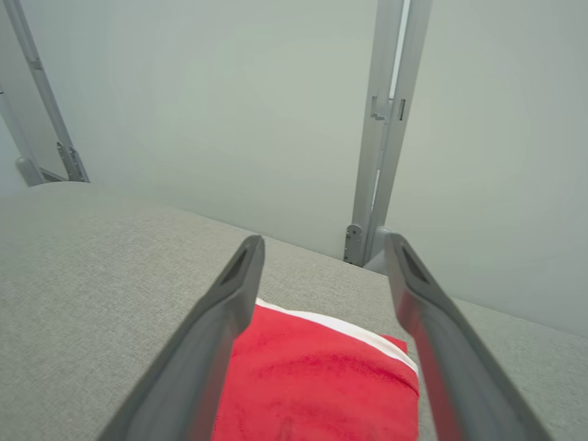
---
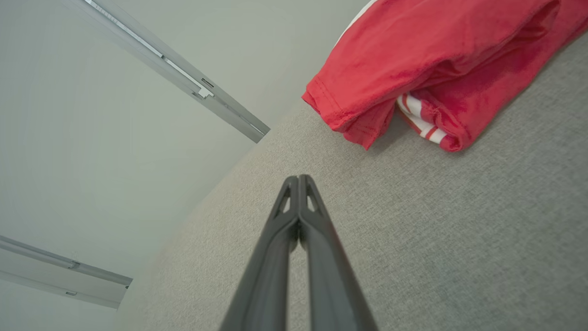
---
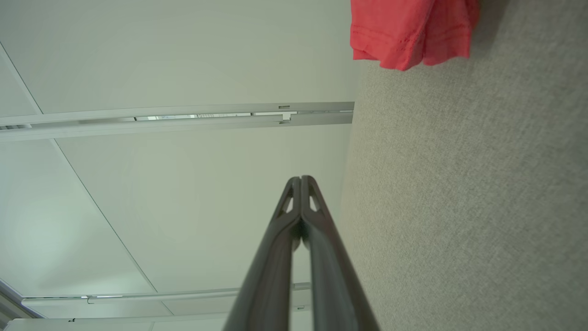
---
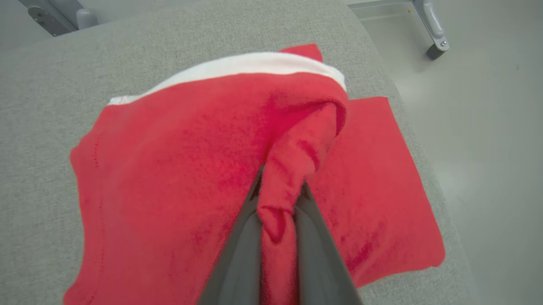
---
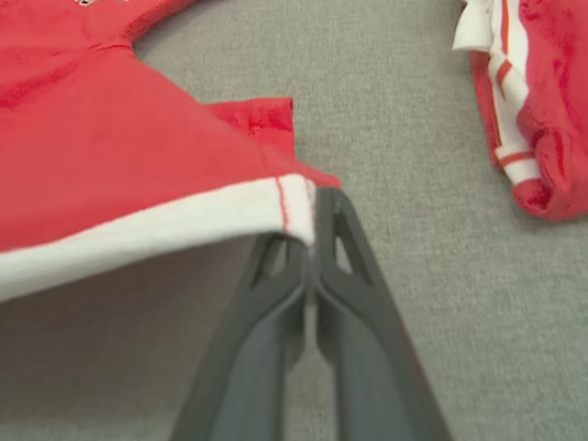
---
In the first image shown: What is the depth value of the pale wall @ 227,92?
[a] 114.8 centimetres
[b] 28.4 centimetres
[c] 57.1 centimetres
[c] 57.1 centimetres
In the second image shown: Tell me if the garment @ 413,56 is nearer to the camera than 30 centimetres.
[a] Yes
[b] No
[a] Yes
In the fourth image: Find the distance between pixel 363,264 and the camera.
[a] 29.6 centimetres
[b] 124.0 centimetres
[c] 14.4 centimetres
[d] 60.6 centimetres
[c] 14.4 centimetres
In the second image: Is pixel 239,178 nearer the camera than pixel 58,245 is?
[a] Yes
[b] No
[a] Yes
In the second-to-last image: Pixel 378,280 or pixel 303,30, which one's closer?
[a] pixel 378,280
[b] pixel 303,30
[a] pixel 378,280
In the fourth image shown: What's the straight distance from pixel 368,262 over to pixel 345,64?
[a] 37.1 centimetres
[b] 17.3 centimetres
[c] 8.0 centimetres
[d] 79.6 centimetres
[b] 17.3 centimetres
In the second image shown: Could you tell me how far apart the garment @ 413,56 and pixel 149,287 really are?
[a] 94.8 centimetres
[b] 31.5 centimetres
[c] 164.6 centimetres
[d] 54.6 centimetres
[d] 54.6 centimetres
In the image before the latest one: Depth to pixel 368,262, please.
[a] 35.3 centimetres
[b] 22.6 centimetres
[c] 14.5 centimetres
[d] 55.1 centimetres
[c] 14.5 centimetres
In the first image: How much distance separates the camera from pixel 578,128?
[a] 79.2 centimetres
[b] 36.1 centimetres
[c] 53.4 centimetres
[b] 36.1 centimetres
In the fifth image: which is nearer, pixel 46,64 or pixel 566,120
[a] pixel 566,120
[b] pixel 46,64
[a] pixel 566,120
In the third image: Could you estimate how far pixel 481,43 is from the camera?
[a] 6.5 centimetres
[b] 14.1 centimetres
[b] 14.1 centimetres
